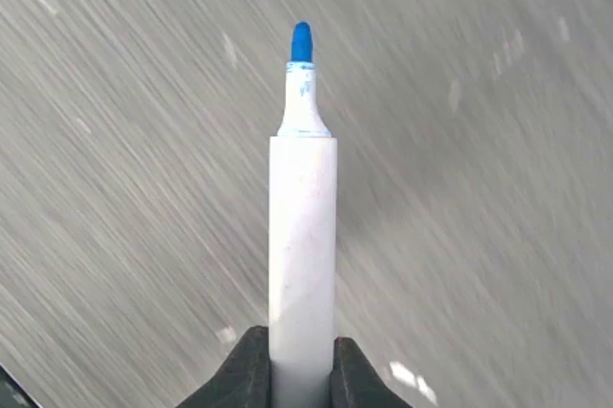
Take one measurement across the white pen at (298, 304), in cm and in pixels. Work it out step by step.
Real size ~ 1.2 cm
Edges: (269, 304), (333, 304)
Apparent size = 333 - 269 = 64 px
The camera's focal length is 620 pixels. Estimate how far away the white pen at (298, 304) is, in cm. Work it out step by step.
Depth = focal length * real size / apparent size = 620 * 1.2 / 64 = 11.6 cm
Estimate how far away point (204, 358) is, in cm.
28.8
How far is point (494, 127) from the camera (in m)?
0.26
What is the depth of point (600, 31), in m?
0.25
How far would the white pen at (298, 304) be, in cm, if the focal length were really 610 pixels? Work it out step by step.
Depth = focal length * real size / apparent size = 610 * 1.2 / 64 = 11.4 cm
